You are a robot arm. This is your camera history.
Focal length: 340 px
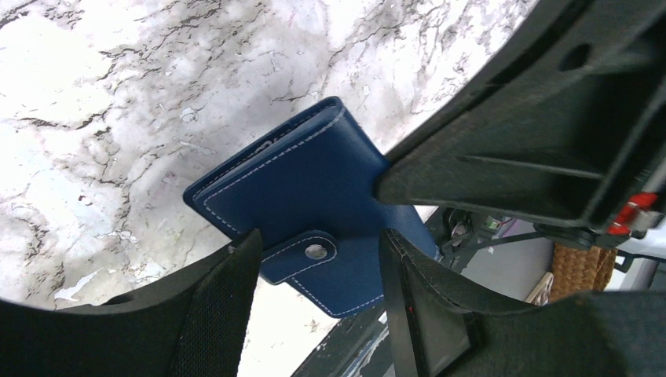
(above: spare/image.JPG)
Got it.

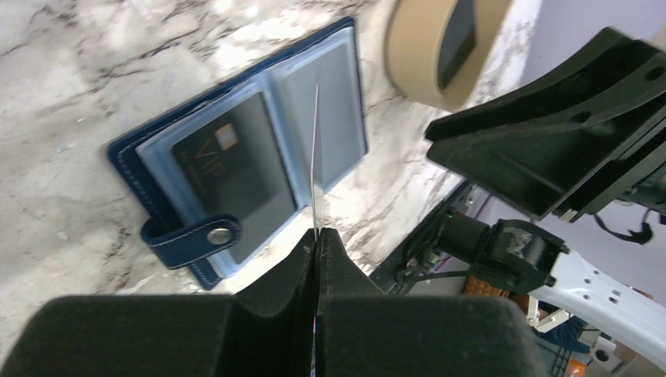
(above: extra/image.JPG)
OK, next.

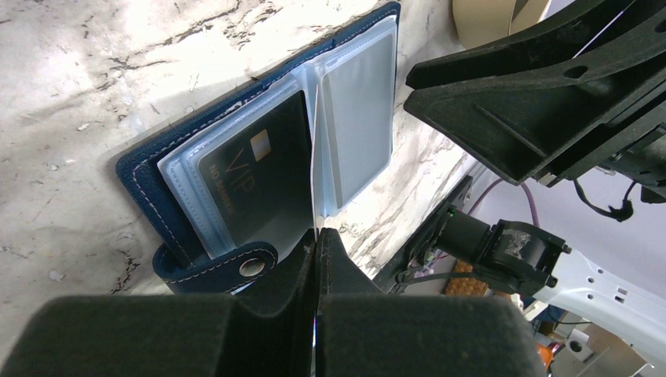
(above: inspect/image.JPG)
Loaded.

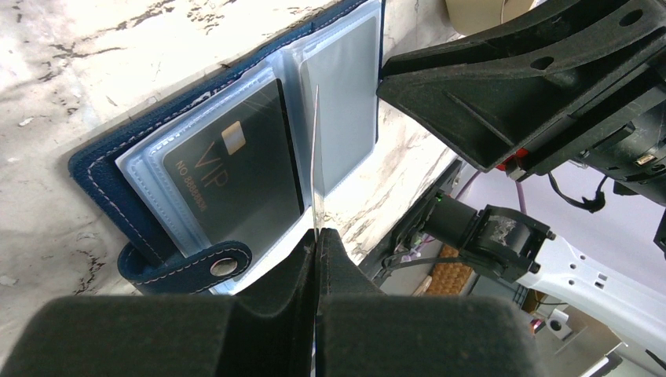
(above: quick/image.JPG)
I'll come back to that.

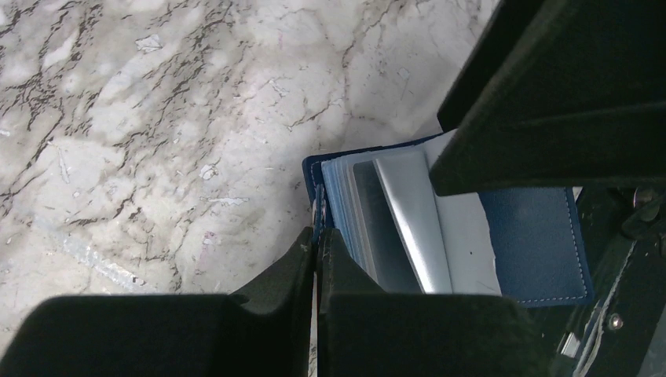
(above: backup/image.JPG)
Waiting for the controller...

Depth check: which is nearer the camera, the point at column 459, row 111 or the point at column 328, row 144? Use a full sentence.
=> Between the point at column 459, row 111 and the point at column 328, row 144, the one closer to the camera is the point at column 459, row 111.
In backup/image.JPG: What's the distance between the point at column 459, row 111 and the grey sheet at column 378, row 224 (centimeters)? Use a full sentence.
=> The actual distance between the point at column 459, row 111 and the grey sheet at column 378, row 224 is close to 6.8 centimetres.
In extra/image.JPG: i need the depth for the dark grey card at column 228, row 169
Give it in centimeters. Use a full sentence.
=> Relative to the camera, the dark grey card at column 228, row 169 sits at a depth of 16.8 centimetres.
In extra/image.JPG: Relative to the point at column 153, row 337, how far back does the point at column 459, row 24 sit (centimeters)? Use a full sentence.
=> Along the optical axis, the point at column 459, row 24 is offset behind the point at column 153, row 337 by 23.4 centimetres.
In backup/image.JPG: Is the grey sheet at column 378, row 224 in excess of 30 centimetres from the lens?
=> No
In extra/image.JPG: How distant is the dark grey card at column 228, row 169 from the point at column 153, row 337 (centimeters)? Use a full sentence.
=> The vector from the point at column 153, row 337 to the dark grey card at column 228, row 169 has a length of 14.4 centimetres.
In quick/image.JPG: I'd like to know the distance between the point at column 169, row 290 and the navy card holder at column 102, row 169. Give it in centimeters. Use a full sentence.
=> Between the point at column 169, row 290 and the navy card holder at column 102, row 169, the distance is 4.0 centimetres.
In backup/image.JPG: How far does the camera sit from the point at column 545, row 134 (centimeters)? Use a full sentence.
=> In camera coordinates, the point at column 545, row 134 has a depth of 10.3 centimetres.
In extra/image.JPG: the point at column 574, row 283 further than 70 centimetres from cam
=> No
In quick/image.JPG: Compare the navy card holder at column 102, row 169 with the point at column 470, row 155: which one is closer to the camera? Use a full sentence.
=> Of the navy card holder at column 102, row 169 and the point at column 470, row 155, the shallower in depth is the navy card holder at column 102, row 169.
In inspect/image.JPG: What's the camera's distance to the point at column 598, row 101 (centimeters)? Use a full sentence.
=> The camera is separated from the point at column 598, row 101 by 16.2 centimetres.
